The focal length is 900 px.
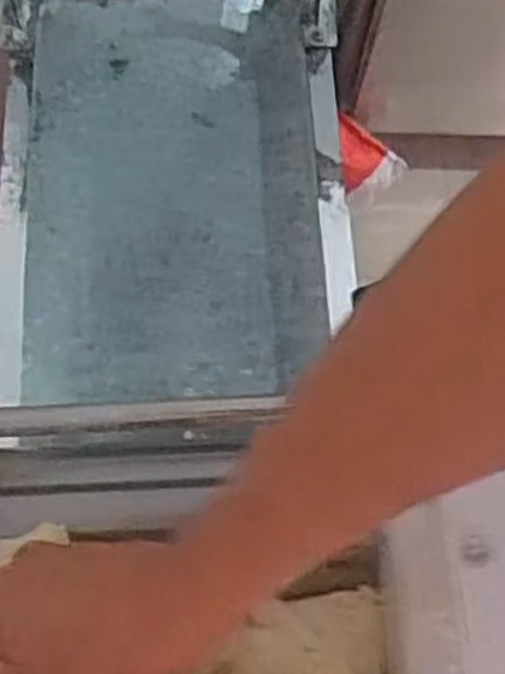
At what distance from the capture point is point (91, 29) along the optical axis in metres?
1.053

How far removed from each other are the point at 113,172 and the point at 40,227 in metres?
0.105

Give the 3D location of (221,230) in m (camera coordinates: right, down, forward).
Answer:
(-0.034, -0.117, 0.977)

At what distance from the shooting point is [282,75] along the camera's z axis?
3.451 ft

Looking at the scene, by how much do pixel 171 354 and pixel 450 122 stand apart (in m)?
0.837

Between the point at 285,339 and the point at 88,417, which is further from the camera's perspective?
the point at 285,339

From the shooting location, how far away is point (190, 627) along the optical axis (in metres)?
0.375

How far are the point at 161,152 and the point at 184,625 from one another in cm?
71.6

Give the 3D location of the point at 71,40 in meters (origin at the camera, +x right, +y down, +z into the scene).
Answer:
(-0.215, -0.352, 1.044)

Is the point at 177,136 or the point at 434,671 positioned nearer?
the point at 434,671

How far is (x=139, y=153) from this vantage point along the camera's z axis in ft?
3.295

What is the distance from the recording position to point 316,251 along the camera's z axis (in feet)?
3.188

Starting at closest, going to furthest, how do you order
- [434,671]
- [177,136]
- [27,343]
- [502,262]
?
[502,262], [434,671], [27,343], [177,136]

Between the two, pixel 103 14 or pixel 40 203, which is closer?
pixel 40 203

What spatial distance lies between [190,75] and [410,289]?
2.691 feet

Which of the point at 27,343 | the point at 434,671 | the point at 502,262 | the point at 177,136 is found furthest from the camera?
the point at 177,136

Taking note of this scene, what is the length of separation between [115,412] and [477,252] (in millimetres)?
247

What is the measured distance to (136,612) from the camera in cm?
37.5

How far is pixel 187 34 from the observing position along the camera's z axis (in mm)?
1061

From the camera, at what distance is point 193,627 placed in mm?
375

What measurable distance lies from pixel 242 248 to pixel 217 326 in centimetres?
9.4

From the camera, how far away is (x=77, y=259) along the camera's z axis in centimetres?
94.9

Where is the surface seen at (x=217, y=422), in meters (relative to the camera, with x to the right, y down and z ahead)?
(-0.018, 0.044, 0.469)
